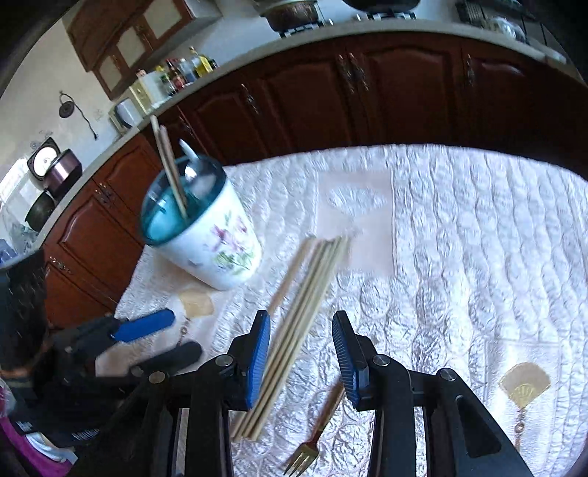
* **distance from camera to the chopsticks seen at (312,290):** 23.4 cm
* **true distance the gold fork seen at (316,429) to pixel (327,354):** 7.1 cm
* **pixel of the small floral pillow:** Can't see any small floral pillow
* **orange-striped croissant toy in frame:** No
